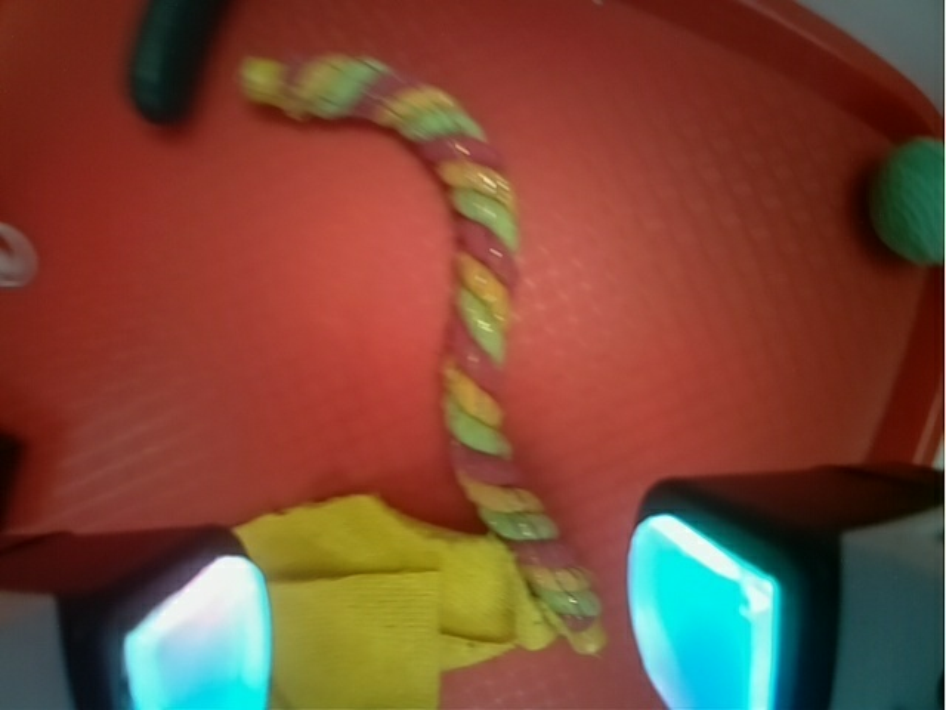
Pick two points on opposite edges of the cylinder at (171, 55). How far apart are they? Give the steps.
True size ≈ 2.0 cm
Endpoints: (135, 43), (201, 65)
Apparent size = √((201 − 135)² + (65 − 43)²) = 70 px
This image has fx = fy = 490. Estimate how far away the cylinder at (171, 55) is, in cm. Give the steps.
Depth = focal length × true size ÷ apparent size = 490 × 2.0 ÷ 70 = 14.0 cm
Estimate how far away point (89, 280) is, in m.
0.159
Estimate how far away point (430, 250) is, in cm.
15.8
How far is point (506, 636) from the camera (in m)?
0.156
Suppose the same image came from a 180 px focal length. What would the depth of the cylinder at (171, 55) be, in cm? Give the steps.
Depth = focal length × true size ÷ apparent size = 180 × 2.0 ÷ 70 = 5.1 cm
